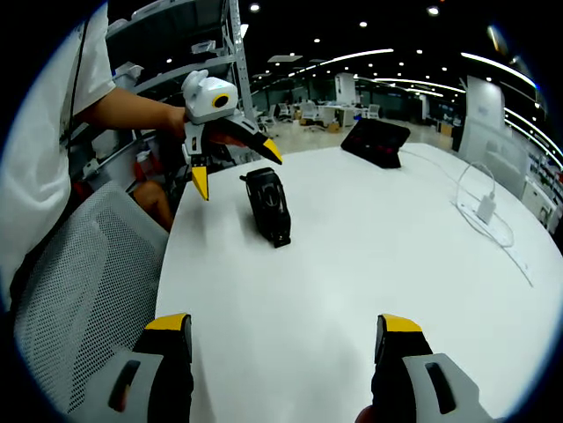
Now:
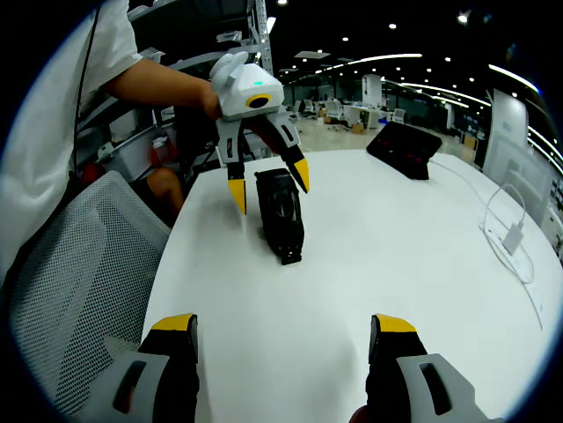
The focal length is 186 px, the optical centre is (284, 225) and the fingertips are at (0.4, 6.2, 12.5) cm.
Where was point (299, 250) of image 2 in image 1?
[288, 234]
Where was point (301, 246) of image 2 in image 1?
[289, 230]
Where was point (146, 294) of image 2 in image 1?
[151, 296]
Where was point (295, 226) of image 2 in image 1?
[282, 213]
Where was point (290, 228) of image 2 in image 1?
[279, 216]
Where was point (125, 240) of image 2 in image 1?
[128, 245]
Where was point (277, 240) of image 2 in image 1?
[268, 227]
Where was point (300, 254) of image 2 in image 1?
[289, 237]
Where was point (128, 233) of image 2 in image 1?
[129, 239]
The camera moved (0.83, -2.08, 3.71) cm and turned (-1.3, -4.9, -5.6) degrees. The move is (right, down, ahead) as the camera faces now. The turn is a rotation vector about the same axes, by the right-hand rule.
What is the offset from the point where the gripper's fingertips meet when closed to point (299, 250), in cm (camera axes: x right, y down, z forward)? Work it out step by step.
Match in image 1: (288, 234)
Lens distortion: small
With the camera's turn undone = (288, 234) rotated by (1.3, 4.9, 5.6) degrees = (303, 231)
Shift in y = 231 - 250 = -19 px
Pixels from centre = 231 - 225 = 6 px
Depth = (focal length * move down - pixels from centre * move ahead) / shift = (186 * (-2.08) - 6 * 3.71) / (-19) = (-386.88 - 22.26) / (-19) = -409.14 / (-19) = 21.5 cm
Right of the camera = (x - centre x) * depth / focal length = (299 - 284) * 21.5 / 186 = 1.7 cm
Down from the camera = (y - centre y) * depth / focal length = (250 - 225) * 21.5 / 186 = 2.9 cm
From the fingertips = (right, down, depth) - fingertips = (1.7, 2.9, 21.5) - (0.4, 6.2, 12.5) = (1.3, -3.3, 9.0) cm
Would the fingertips close on that exact spot? no
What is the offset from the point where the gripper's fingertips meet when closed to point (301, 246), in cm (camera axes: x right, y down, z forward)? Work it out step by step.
Match in image 1: (289, 230)
Lens distortion: small
With the camera's turn undone = (289, 230) rotated by (1.3, 4.9, 5.6) degrees = (305, 227)
Shift in y = 227 - 246 = -19 px
Pixels from centre = 227 - 225 = 2 px
Depth = (focal length * move down - pixels from centre * move ahead) / shift = (186 * (-2.08) - 2 * 3.71) / (-19) = (-386.88 - 7.42) / (-19) = -394.3 / (-19) = 20.8 cm
Right of the camera = (x - centre x) * depth / focal length = (301 - 284) * 20.8 / 186 = 1.9 cm
Down from the camera = (y - centre y) * depth / focal length = (246 - 225) * 20.8 / 186 = 2.3 cm
From the fingertips = (right, down, depth) - fingertips = (1.9, 2.3, 20.8) - (0.4, 6.2, 12.5) = (1.5, -3.9, 8.3) cm
Would the fingertips close on that exact spot? no
